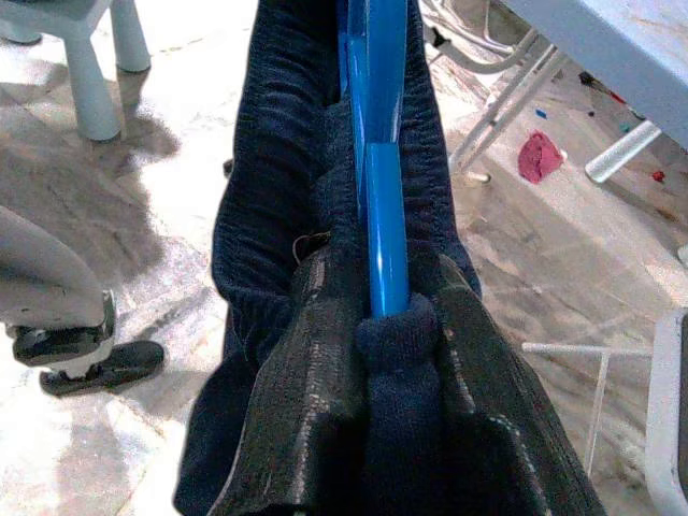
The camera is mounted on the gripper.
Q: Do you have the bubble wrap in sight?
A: No.
